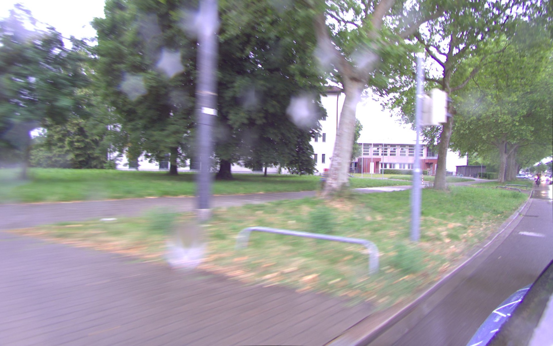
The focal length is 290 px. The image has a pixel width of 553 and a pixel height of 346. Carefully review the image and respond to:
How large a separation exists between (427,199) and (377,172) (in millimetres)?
63611

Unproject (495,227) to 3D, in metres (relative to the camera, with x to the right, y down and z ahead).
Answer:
(5.76, 1.44, 7.39)

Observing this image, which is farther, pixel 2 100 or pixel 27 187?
pixel 2 100

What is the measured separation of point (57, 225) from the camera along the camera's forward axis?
16.6ft

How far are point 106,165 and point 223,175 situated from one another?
24884mm

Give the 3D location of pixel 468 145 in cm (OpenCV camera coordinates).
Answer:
(2838, -337, 4147)

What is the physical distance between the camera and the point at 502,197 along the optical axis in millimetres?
14560

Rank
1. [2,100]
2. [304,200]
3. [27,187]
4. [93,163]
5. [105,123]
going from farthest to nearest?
[93,163] → [105,123] → [2,100] → [27,187] → [304,200]

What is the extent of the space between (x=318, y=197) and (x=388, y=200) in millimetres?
2901

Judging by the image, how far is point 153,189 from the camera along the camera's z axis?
9.53 metres

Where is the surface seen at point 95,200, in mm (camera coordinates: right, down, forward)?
(-4884, 806, 7872)

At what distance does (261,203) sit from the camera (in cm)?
811

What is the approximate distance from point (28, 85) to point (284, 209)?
1038 centimetres

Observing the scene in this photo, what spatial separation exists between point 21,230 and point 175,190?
502cm

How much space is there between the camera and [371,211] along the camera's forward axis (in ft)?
25.7

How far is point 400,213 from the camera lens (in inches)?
315

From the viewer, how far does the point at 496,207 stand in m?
11.0

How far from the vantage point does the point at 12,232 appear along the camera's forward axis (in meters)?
4.64

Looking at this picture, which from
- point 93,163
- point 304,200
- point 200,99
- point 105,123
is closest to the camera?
point 200,99

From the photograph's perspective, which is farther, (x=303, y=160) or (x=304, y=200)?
(x=303, y=160)

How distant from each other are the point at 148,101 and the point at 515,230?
15.3 meters

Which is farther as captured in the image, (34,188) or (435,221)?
(34,188)

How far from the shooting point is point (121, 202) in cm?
775
